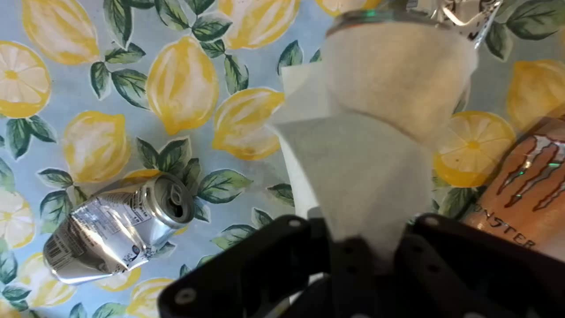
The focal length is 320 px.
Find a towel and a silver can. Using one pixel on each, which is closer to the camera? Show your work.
Towel: pixel (361, 172), depth ≈ 13.1 cm
Silver can: pixel (122, 228), depth ≈ 31.8 cm
Depths: 13.1 < 31.8
Closer: towel
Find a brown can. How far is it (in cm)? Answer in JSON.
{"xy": [525, 190], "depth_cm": 27.7}
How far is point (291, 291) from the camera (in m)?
0.118
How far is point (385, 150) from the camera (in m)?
0.137
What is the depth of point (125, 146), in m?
0.335
